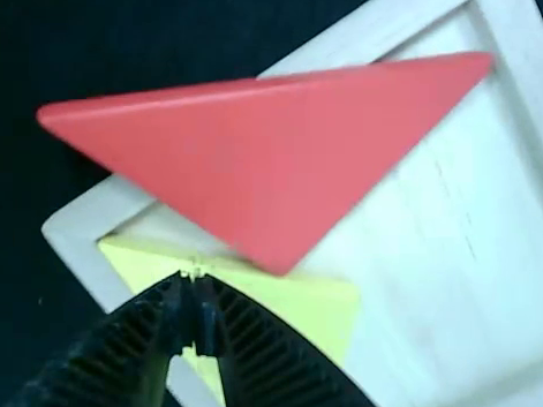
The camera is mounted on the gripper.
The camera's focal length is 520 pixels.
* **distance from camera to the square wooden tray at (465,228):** 0.143 metres
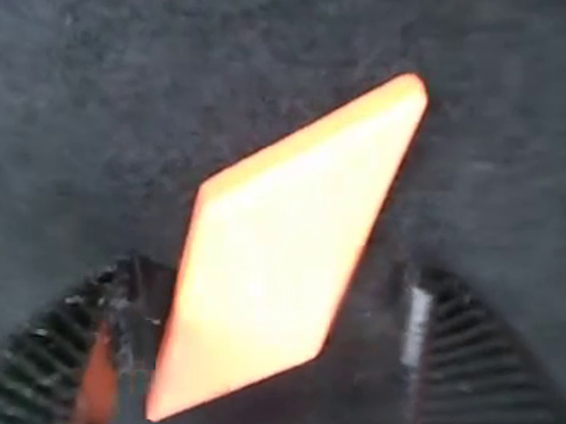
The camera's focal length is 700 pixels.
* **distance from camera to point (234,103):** 0.101 metres
